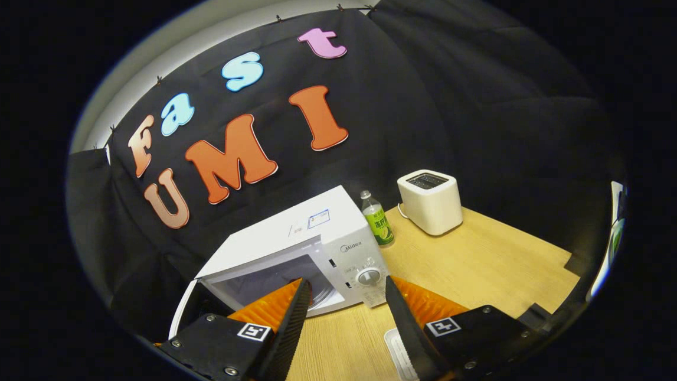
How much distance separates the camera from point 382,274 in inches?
11.51

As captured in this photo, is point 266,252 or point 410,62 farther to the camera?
point 410,62

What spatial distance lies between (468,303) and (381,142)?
0.685 metres

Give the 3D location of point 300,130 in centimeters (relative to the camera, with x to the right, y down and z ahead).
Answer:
(-14.5, -25.9, 68.2)

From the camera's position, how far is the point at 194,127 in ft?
2.000

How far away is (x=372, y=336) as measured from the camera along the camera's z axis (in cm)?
25.6

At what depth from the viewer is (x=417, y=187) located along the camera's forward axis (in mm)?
498

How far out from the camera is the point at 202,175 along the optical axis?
663mm

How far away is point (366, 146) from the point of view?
0.724 meters

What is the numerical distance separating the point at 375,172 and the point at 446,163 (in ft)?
1.200

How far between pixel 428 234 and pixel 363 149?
1.415 ft

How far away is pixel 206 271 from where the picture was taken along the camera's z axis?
317 mm

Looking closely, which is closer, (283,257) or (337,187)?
(283,257)

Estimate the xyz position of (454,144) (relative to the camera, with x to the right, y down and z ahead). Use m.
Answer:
(0.532, -0.246, 0.731)

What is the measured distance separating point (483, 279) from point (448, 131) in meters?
0.724

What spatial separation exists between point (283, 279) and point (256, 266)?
229 mm

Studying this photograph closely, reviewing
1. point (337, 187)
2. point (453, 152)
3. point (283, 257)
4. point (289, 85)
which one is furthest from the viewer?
point (453, 152)

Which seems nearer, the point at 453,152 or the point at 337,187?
the point at 337,187

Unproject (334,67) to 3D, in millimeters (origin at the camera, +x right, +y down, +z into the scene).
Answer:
(-20, -591, 635)

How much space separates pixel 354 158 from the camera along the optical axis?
2.392 feet

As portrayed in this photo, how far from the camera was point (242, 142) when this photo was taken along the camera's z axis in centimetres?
66.3

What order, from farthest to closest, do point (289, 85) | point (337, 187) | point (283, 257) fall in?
point (289, 85)
point (337, 187)
point (283, 257)

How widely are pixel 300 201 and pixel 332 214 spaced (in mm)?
420
